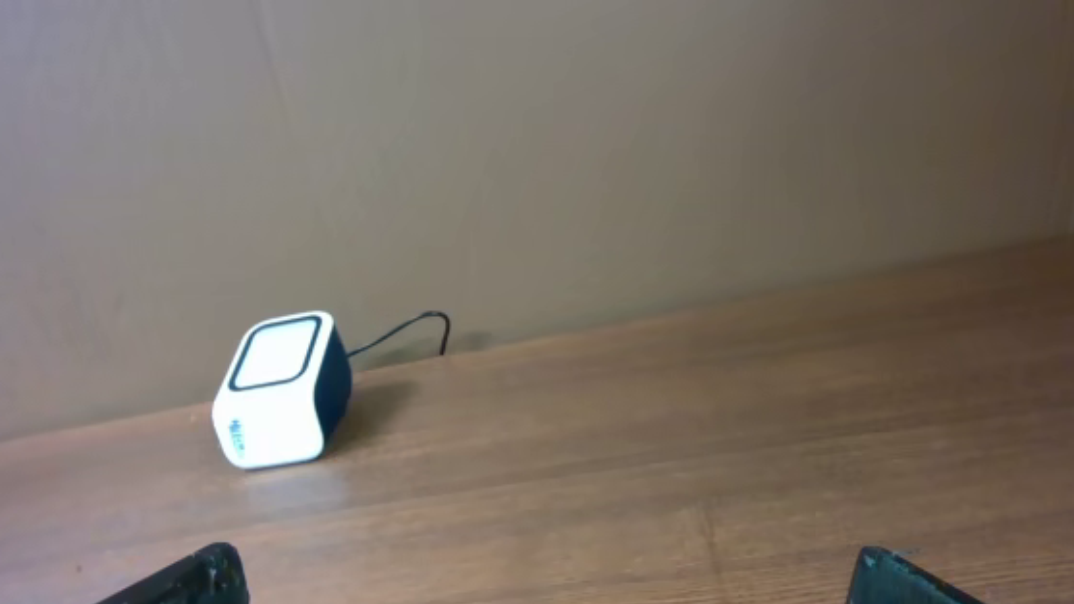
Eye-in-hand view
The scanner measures 11 centimeters across.
